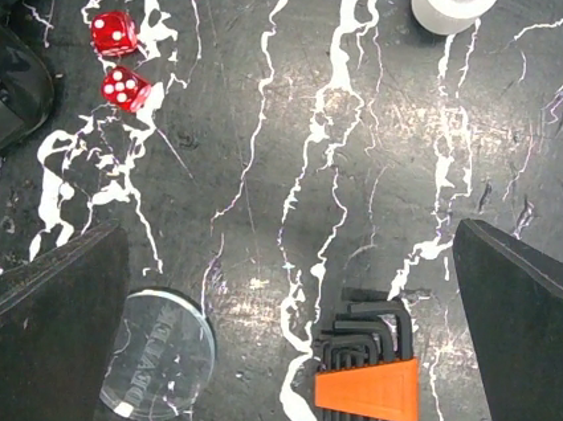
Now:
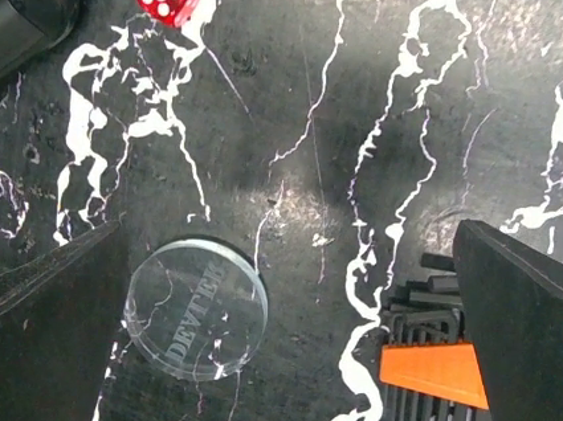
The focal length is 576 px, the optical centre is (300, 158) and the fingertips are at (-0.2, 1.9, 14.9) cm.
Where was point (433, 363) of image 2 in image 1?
[361, 384]
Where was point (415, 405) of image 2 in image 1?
out of view
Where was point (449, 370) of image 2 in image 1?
[375, 389]
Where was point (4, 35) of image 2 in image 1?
out of view
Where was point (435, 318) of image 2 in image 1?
[356, 341]
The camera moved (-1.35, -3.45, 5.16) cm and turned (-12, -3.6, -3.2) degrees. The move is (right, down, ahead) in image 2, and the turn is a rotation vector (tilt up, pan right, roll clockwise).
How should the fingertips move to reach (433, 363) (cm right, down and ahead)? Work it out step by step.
Same point in image 1: (361, 384)
Lens distortion: small
With the camera's turn undone = (361, 384) rotated by (12, 3.6, 3.2) degrees = (385, 259)
Disparity in y = 259 − 363 = -104 px
Pixels from centre = 259 − 158 = 101 px
Depth = (focal length × move down − pixels from centre × move ahead) / disparity = (576 × (-3.45) − 101 × 5.16) / (-104) = (-1987.2 − 521.16) / (-104) = -2508.36 / (-104) = 24.1 cm
Right of the camera = (x − centre x) × depth / focal length = (433 − 300) × 24.1 / 576 = 5.6 cm
Down from the camera = (y − centre y) × depth / focal length = (363 − 158) × 24.1 / 576 = 8.6 cm
From the fingertips = (right, down, depth) − fingertips = (5.6, 8.6, 24.1) − (-0.2, 1.9, 14.9) = (5.8, 6.7, 9.2) cm
Between the fingers? no
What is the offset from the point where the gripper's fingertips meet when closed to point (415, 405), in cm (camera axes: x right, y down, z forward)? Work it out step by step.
Same point in image 1: out of view, so can't triangulate
Depth by eye ≈ 24.8 cm
Right of the camera = (x − centre x) × depth / focal length = (415 − 300) × 24.8 / 576 = 5.0 cm
Down from the camera = (y − centre y) × depth / focal length = (405 − 158) × 24.8 / 576 = 10.6 cm
From the fingertips = (right, down, depth) − fingertips = (5.0, 10.6, 24.8) − (-0.2, 1.9, 14.9) = (5.2, 8.7, 9.9) cm
Between the fingers? no
